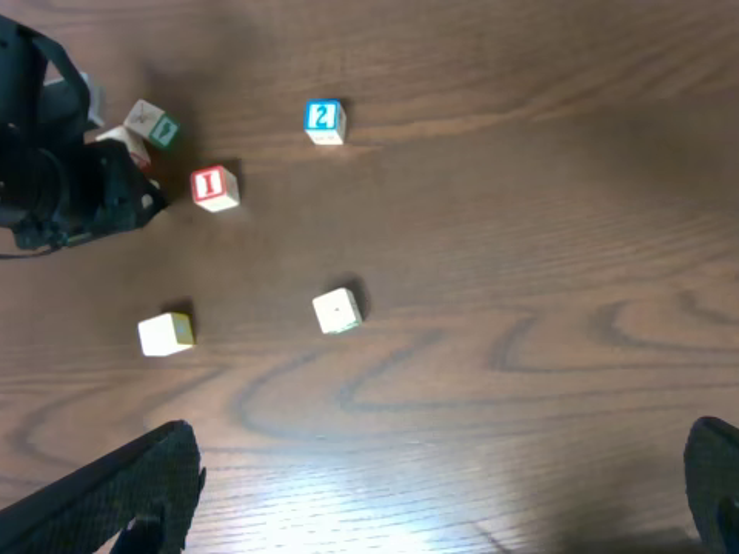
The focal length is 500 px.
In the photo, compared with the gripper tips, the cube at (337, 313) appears higher.
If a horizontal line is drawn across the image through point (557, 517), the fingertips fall above it.
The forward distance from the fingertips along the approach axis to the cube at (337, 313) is 11.8 inches.
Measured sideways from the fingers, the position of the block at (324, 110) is 4.1 inches left.
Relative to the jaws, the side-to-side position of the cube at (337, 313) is 3.3 inches left.
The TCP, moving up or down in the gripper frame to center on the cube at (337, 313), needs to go 5.3 inches down.
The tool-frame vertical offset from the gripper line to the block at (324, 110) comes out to 0.7 inches up.
